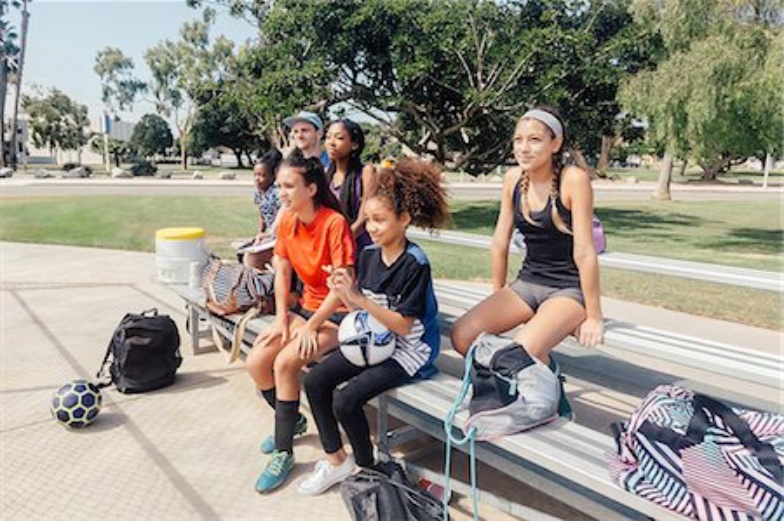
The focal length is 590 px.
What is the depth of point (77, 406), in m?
3.496
